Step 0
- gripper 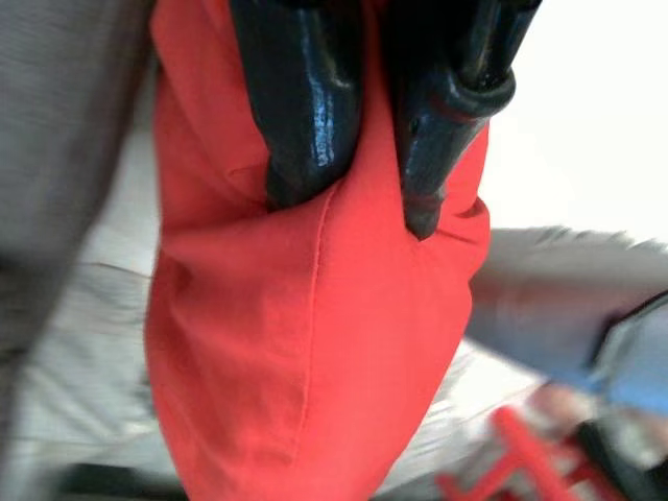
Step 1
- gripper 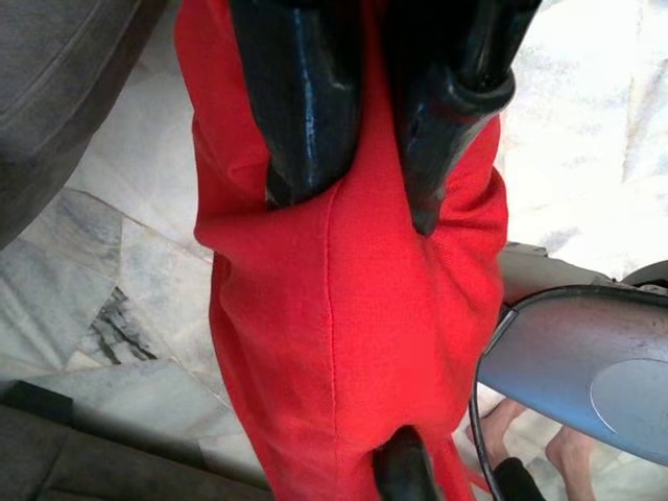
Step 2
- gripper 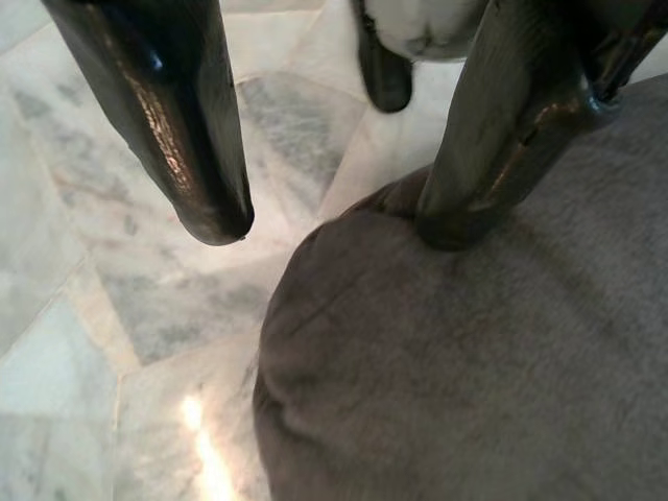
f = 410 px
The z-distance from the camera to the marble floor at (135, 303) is 65.0 centimetres.
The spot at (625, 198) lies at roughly 9.6 centimetres from the camera.
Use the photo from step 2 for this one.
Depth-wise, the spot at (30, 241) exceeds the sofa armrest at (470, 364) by 53.7 centimetres.
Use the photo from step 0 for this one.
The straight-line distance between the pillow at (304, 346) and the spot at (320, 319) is 0.7 centimetres.
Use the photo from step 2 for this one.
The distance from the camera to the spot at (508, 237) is 10.1 centimetres.
